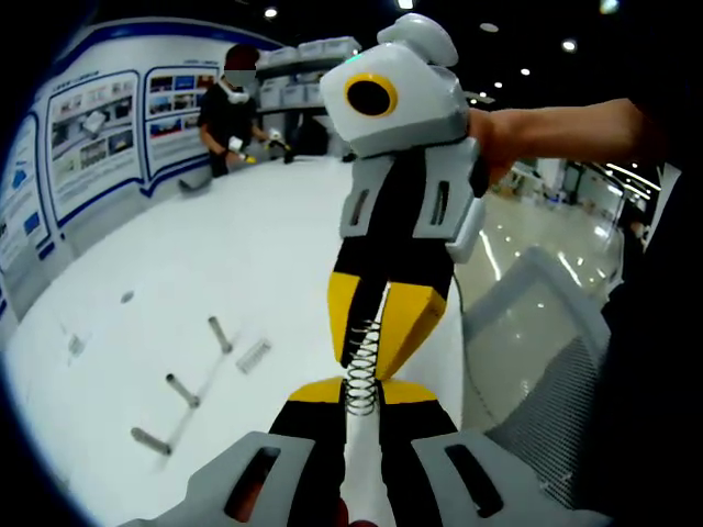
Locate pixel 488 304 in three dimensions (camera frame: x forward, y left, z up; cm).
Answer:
(30.3, -19.7, -5.3)

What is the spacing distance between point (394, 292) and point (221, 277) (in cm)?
38.3

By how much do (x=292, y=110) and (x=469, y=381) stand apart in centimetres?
273.8

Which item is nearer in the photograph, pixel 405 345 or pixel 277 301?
pixel 405 345

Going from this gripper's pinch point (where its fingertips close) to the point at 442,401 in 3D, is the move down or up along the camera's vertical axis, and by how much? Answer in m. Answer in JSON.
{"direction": "down", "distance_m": 0.091}

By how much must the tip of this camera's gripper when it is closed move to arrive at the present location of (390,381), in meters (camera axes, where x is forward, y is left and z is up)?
(-0.015, -0.013, 0.005)

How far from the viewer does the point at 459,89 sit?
9.3 centimetres

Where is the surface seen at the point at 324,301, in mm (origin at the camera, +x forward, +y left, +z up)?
(349, 46, -49)

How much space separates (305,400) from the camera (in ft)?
0.259

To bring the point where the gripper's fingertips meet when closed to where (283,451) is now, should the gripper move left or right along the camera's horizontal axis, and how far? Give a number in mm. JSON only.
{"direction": "left", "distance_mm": 23}

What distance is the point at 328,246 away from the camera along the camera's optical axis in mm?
486

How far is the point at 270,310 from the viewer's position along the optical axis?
325 mm

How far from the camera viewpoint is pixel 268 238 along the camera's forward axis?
1.654 feet

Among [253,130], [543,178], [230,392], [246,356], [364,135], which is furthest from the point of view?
[543,178]

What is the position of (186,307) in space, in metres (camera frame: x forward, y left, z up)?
(0.305, 0.277, -0.064)

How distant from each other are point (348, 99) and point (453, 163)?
6.3cm

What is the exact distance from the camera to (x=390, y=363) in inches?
3.74

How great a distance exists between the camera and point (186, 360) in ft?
0.755

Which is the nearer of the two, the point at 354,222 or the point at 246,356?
the point at 354,222

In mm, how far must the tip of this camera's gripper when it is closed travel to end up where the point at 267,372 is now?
176

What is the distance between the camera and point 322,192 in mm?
809

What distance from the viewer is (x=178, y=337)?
0.841ft

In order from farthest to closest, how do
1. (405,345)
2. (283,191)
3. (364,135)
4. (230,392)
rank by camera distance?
(283,191), (230,392), (364,135), (405,345)

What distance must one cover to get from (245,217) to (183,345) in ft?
1.434

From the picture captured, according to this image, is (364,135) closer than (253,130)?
Yes

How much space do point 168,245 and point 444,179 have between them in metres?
0.640

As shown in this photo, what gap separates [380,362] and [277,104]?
2843 millimetres
